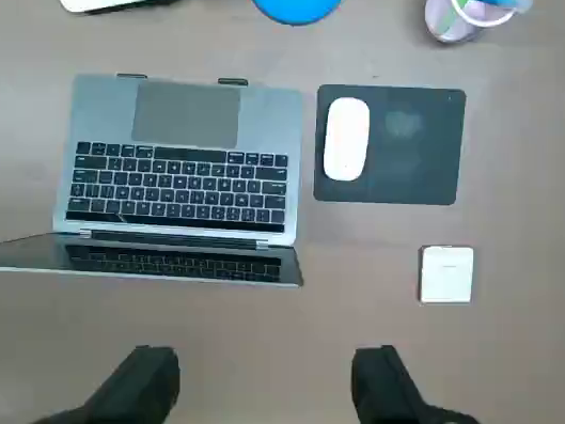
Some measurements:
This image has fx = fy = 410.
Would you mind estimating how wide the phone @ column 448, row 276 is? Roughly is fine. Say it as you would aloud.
eight centimetres

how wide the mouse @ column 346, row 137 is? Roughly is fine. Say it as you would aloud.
six centimetres

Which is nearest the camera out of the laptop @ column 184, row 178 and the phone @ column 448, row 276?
the laptop

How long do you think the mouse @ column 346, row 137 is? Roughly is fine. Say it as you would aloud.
eleven centimetres

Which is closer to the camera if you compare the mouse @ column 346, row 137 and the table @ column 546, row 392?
the mouse

